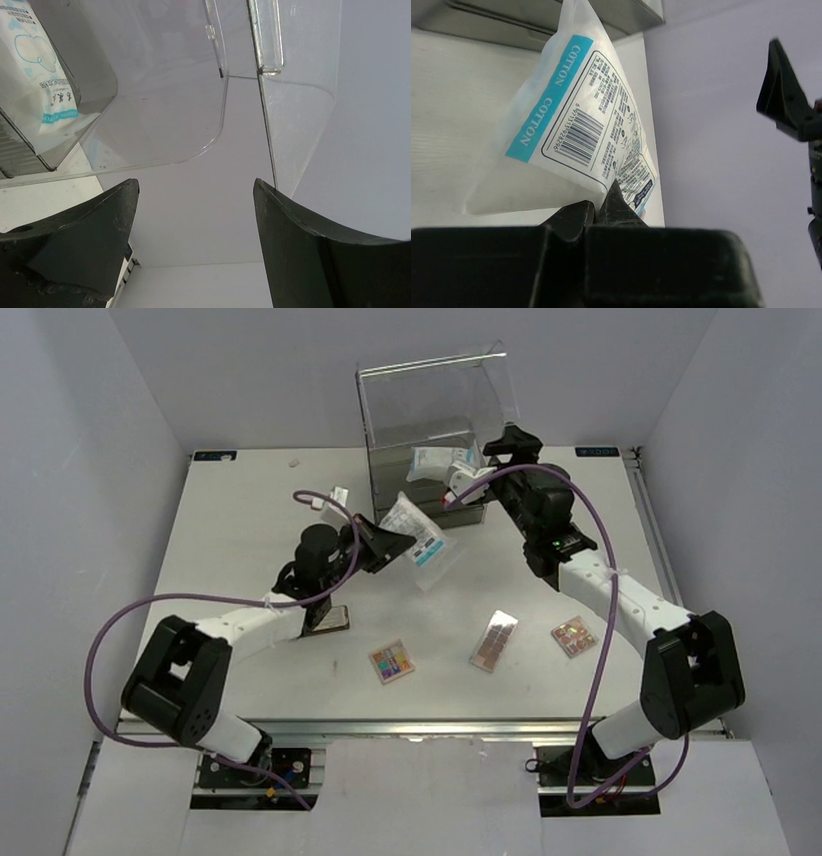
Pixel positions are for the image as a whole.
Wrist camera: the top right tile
Distance of the packet @ (578, 122) from camera < 6 cm?
Answer: no
distance camera the surface at (508, 22)
Answer: It's 23.3 cm away.
Distance between the surface at (729, 130) and the packet @ (578, 122) please
Answer: Just about 69.4 cm.
Which is nearer to us in this shot, the surface at (718, 70) or the surface at (431, 153)?
Answer: The surface at (431, 153).
How far from the camera would you say the surface at (768, 191) is?
Answer: 67.8 cm or so.
Please estimate how far the surface at (431, 153) lies from the surface at (484, 220).
Answer: roughly 8.3 cm
closer one? the surface at (586, 137) / the surface at (729, 130)
Answer: Should be the surface at (586, 137).
